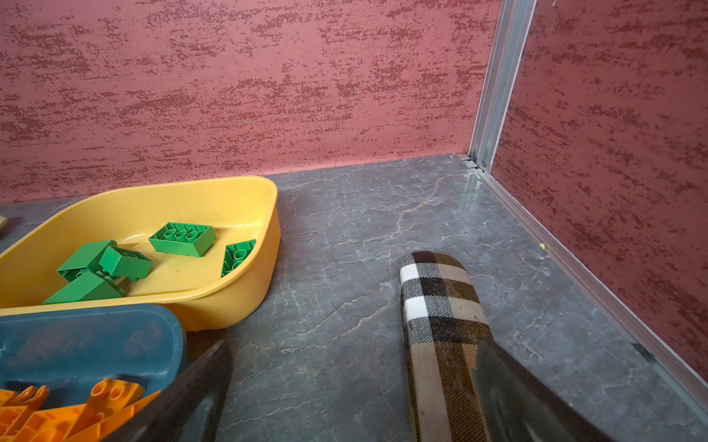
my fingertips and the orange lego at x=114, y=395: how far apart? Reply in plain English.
Straight-line range from the fingertips to the orange lego at x=114, y=395: 20.2 cm.
